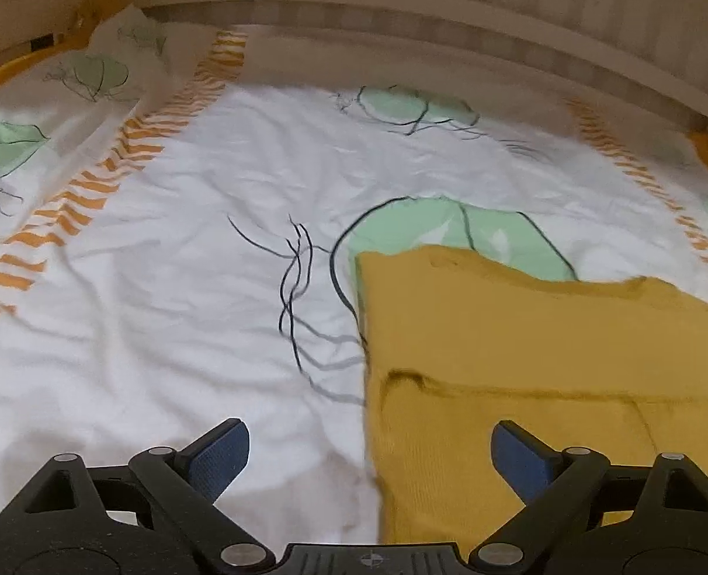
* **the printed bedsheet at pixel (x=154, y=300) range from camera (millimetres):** 279
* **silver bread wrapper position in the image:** No silver bread wrapper visible.
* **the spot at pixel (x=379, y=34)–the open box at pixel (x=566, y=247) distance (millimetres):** Can't see any open box.
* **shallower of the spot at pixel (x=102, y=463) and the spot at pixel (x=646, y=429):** spot at pixel (x=102, y=463)
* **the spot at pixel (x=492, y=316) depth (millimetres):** 307
